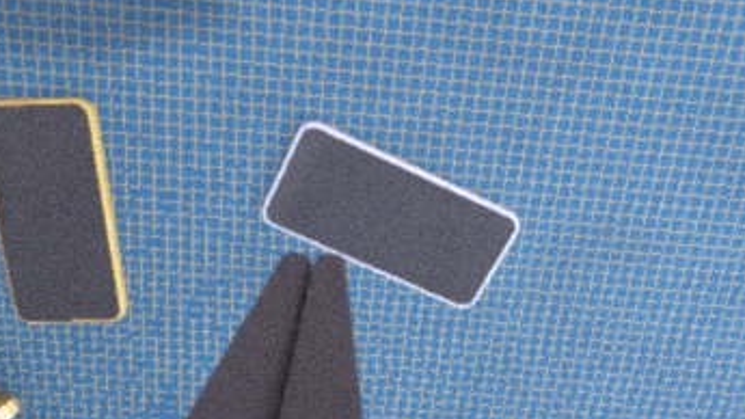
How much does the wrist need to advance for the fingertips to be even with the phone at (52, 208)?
230 mm

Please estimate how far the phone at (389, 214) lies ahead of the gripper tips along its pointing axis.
231 mm

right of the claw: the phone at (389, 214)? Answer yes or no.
Yes

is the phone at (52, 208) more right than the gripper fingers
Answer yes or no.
No

